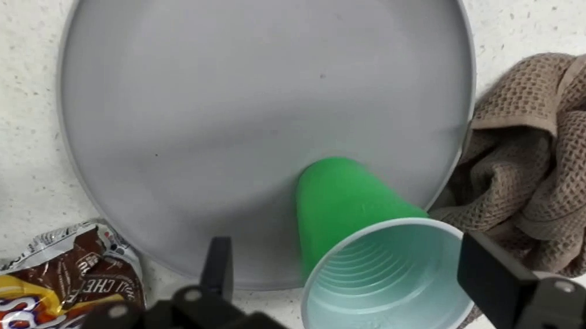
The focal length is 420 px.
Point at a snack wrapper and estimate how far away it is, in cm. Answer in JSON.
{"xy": [75, 271], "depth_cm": 28.5}
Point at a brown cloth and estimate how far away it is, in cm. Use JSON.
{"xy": [539, 186], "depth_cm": 26.4}
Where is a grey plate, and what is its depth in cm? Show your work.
Location: (223, 90)
Endpoints: (68, 144), (460, 144)
Size in the image = 460 - 68 = 392 px
Physical size ≈ 26.3 cm
Depth = focal length * physical size / size in the image = 420 * 26.3 / 392 = 28.2 cm
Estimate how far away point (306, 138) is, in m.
0.292
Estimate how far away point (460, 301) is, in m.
0.220
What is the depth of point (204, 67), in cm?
26.7
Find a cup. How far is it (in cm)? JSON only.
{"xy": [385, 296], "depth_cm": 25.3}
